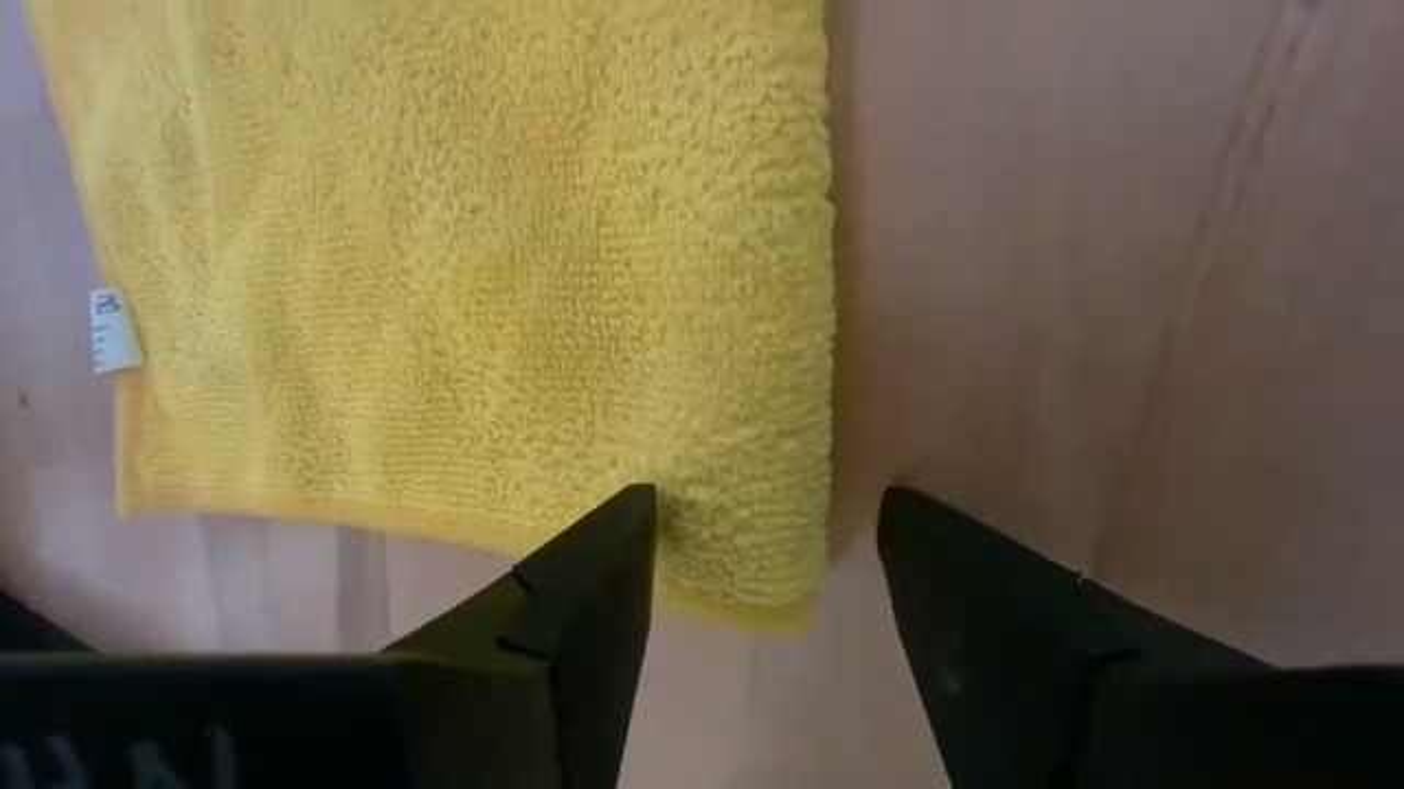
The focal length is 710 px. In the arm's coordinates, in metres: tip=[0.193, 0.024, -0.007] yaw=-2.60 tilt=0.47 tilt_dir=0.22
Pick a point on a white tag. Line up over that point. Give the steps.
White tag: at (115, 336)
Going straight down, the gripper lands at: (773, 525)
Gap right in the image ≈ -0.180 m
Gap up in the image ≈ 0.022 m
Image right, in the arm's axes = (cos(yaw), sin(yaw)) = (cos(-2.60), sin(-2.60)) = (-0.857, -0.516)
Image up, in the arm's axes = (-sin(yaw), cos(yaw)) = (0.516, -0.857)
Move = gap right · image right + gap up · image up = -0.180 · (-0.857, -0.516) + 0.022 · (0.516, -0.857) = (0.166, 0.074) m
Target = tip + move = (0.193, 0.024) + (0.166, 0.074) = (0.359, 0.098) m
Length of the move = √(0.166² + 0.074²) = 0.182 m
Already lined up (within 0.02 m)? 0.182 ≥ 0.02, so no
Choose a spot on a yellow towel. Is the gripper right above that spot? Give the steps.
Yellow towel: at (461, 215)
Going straight down, the gripper lands at: (773, 525)
Gap right in the image ≈ -0.059 m
Gap up in the image ≈ 0.048 m
Image right, in the arm's axes = (cos(yaw), sin(yaw)) = (cos(-2.60), sin(-2.60)) = (-0.857, -0.516)
Image up, in the arm's axes = (-sin(yaw), cos(yaw)) = (0.516, -0.857)
Move = gap right · image right + gap up · image up = -0.059 · (-0.857, -0.516) + 0.048 · (0.516, -0.857) = (0.075, -0.011) m
Target = tip + move = (0.193, 0.024) + (0.075, -0.011) = (0.268, 0.013) m
Length of the move = √(0.075² + (-0.011)²) = 0.076 m
Lined up (within 0.02 m)? 0.076 ≥ 0.02, so no
